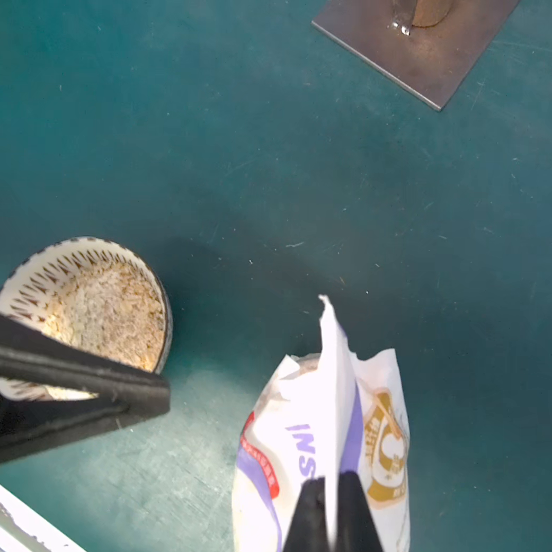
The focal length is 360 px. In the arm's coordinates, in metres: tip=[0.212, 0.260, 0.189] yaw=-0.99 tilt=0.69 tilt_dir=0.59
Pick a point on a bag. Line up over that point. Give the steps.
Bag: at (332, 442)
Where the gripper would land: (317, 434)
Error right in the picture ≈ 0.003 m
Error up in the picture ≈ 0.018 m (measured parallel to the ground, though from here the point appears below the landing spot)
Picture right, in the arm's axes = (cos(yaw), sin(yaw)) = (cos(-0.99), sin(-0.99)) = (0.549, -0.836)
Picture up, in the arm's axes = (-sin(yaw), cos(yaw)) = (0.836, 0.549)
Move = error right × picture right + error up × picture up = 0.003 × (0.549, -0.836) + 0.018 × (0.836, 0.549) = (0.017, 0.007) m
Goal = tip + move = (0.212, 0.260) + (0.017, 0.007) = (0.229, 0.267) m
Distance to move = √(0.017² + 0.007²) = 0.018 m
Lined up before moving (within 0.02 m)? 0.018 < 0.02, so yes
